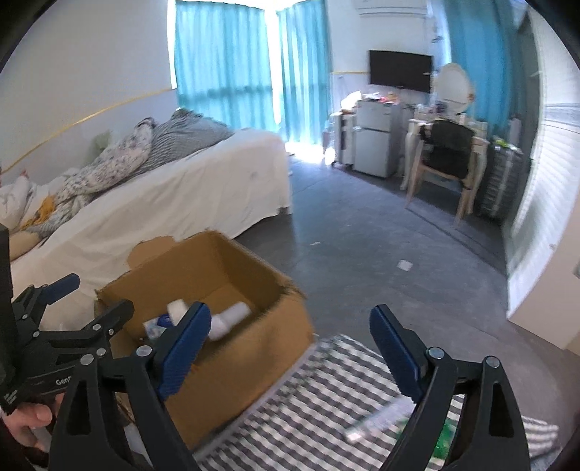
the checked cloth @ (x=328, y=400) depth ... 0.24 meters
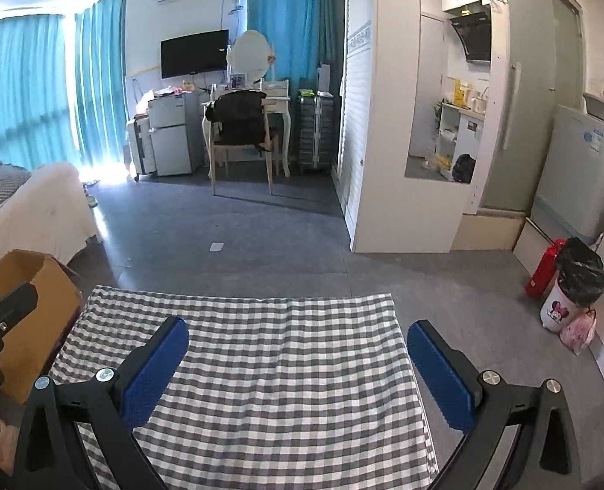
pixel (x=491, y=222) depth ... 1.29 meters
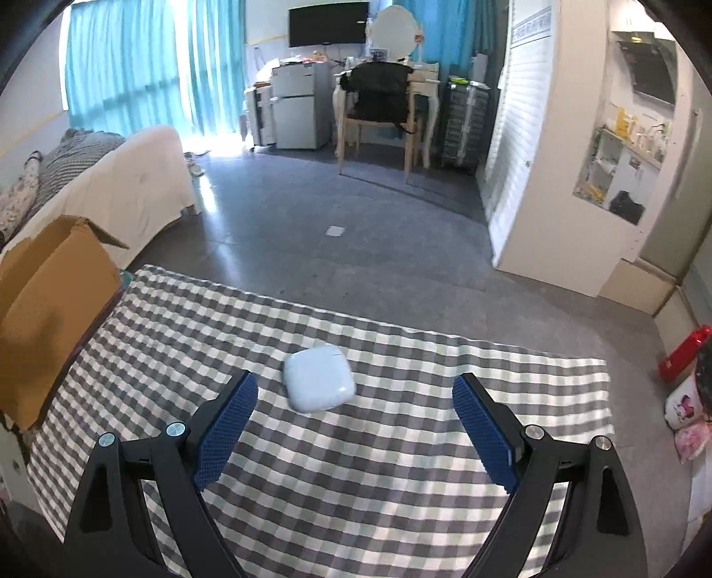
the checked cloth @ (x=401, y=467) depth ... 0.16 meters
